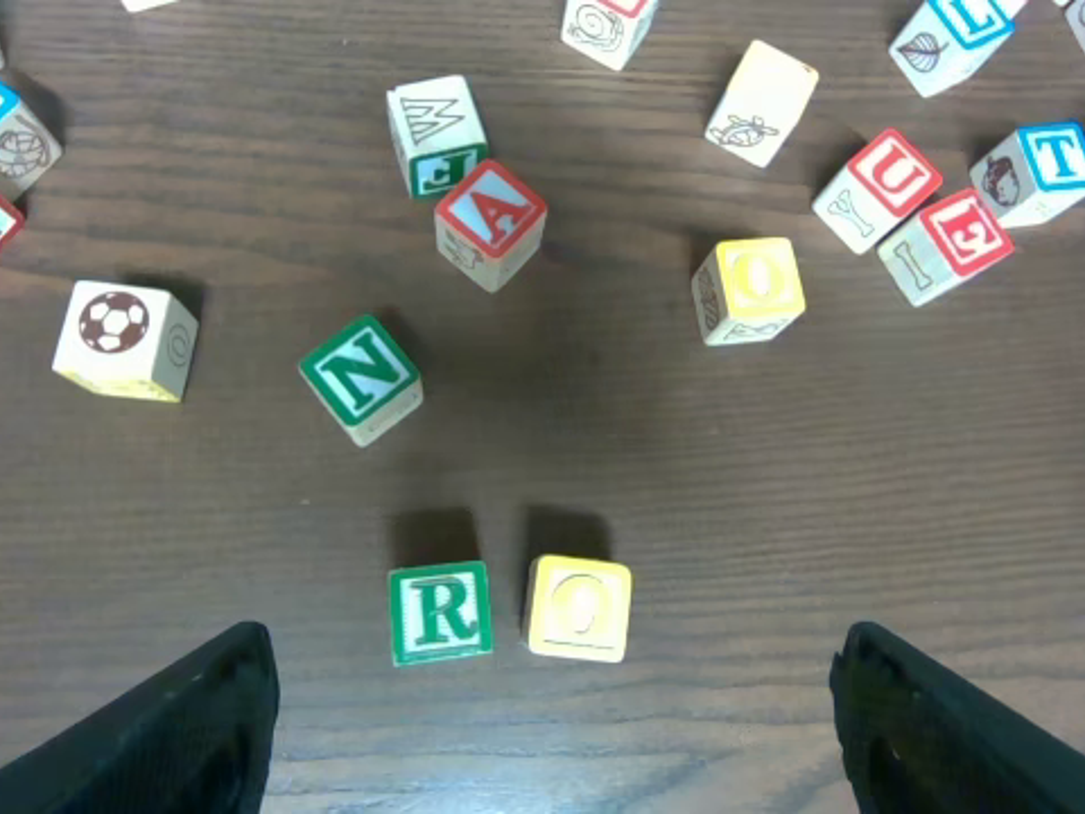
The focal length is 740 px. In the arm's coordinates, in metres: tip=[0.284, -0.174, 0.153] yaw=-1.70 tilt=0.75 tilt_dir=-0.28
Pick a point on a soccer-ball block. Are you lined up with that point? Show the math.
Soccer-ball block: pixel (129, 328)
Where the gripper would land if it went straight down: (484, 641)
Gap right in the image ≈ -0.115 m
Gap up in the image ≈ 0.093 m
Image right, in the arm's axes = (cos(yaw), sin(yaw)) = (cos(-1.70), sin(-1.70)) = (-0.129, -0.992)
Image up, in the arm's axes = (-sin(yaw), cos(yaw)) = (0.992, -0.129)
Move = gap right * image right + gap up * image up = -0.115 * (-0.129, -0.992) + 0.093 * (0.992, -0.129) = (0.107, 0.102) m
Goal = tip + move = (0.284, -0.174) + (0.107, 0.102) = (0.391, -0.072) m
Length of the move = sqrt(0.107^2 + 0.102^2) = 0.148 m
Lined up (within 0.02 m)? 0.148 >= 0.02, so no
